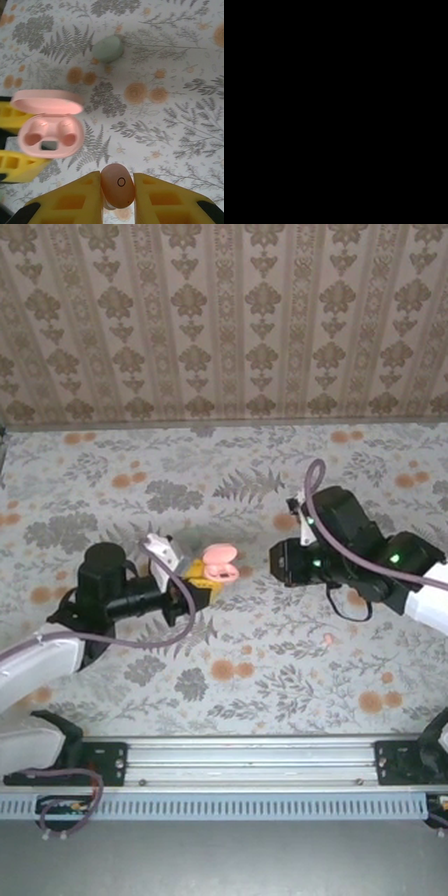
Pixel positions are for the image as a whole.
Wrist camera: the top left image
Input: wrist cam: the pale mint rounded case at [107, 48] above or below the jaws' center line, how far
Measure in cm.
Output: up by 3.6
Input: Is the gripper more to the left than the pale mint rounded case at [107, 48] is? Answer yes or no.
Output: no
